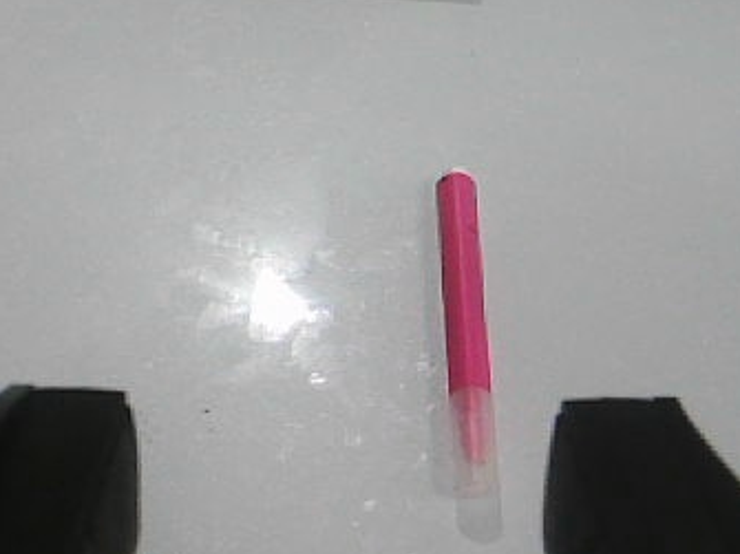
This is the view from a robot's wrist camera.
[request] Compute the depth of pixel (573, 65) in camera coordinates. (in cm) Tell me briefly.
[reply] Pixel (573, 65) sits 47.5 cm from the camera.
[request] Give me the depth of pixel (43, 413). (in cm) Use a full sentence.
[reply] As far as I can tell, pixel (43, 413) is 10.8 cm from the camera.
[request] Depth reading at pixel (281, 541) (cm)? Use a full sentence.
[reply] Relative to the camera, pixel (281, 541) sits at a depth of 36.7 cm.
[request] What is the depth value of pixel (480, 239) (cm)? Tell me briefly.
[reply] From the lens, pixel (480, 239) is about 42.8 cm away.
[request] Which is at less depth: pixel (546, 438) or pixel (230, 113)? Use a full sentence.
[reply] Between pixel (230, 113) and pixel (546, 438), the nearer to the camera turns out to be pixel (546, 438).
[request] Distance of pixel (573, 65) relative to pixel (43, 413) (cm)? Tell me briefly.
[reply] Pixel (43, 413) and pixel (573, 65) are 40.1 cm apart.
[request] What depth would a depth sensor at the camera report for pixel (361, 504) (cm)? Use a full sentence.
[reply] In this image, the depth of pixel (361, 504) is roughly 37.4 cm.
